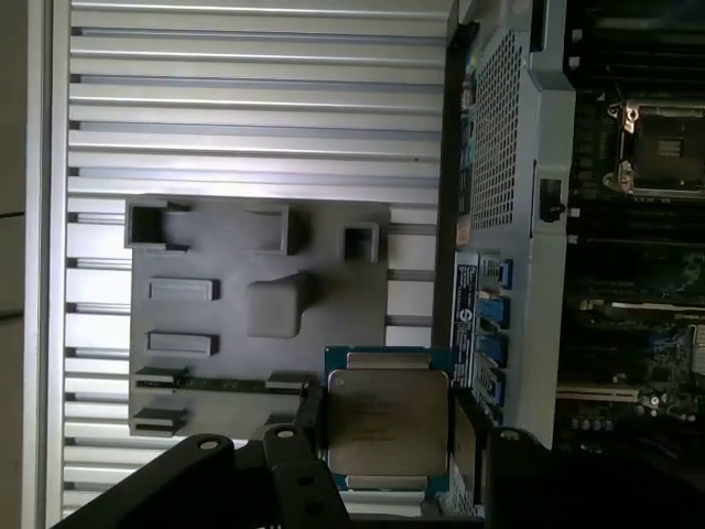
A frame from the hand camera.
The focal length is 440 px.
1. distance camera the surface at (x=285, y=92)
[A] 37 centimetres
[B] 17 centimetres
[A] 37 centimetres
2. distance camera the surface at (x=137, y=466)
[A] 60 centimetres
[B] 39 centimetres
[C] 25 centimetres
[B] 39 centimetres
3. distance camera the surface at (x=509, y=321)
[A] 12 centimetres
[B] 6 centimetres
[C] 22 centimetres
[C] 22 centimetres
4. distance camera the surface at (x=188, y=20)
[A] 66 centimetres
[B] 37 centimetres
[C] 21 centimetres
[B] 37 centimetres
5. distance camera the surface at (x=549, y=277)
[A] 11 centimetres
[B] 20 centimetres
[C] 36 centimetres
[B] 20 centimetres
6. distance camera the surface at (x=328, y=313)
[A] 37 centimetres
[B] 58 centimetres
[A] 37 centimetres
